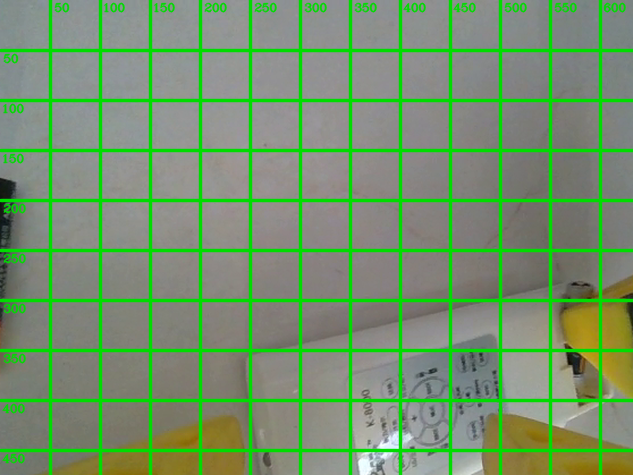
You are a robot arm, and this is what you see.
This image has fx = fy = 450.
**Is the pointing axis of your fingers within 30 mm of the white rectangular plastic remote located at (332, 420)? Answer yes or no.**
Yes

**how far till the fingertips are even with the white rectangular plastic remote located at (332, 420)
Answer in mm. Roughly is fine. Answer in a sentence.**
In the pointing direction, the distance still to close between the jaws and the white rectangular plastic remote located at (332, 420) is 22 mm.

